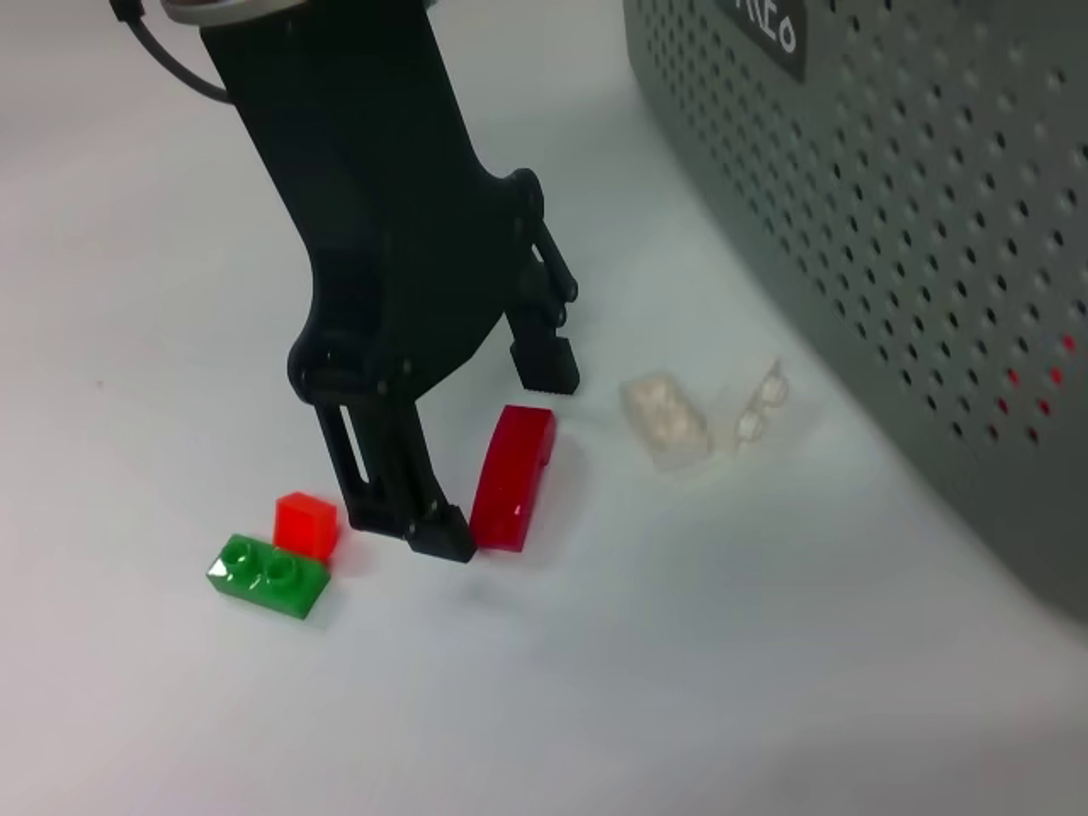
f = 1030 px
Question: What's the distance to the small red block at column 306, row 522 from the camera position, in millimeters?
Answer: approximately 305 mm

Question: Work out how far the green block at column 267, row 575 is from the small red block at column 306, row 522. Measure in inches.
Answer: approximately 0.7 in

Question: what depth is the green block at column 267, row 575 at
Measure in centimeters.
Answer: approximately 29.7 cm

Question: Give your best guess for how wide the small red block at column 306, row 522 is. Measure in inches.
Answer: approximately 0.8 in

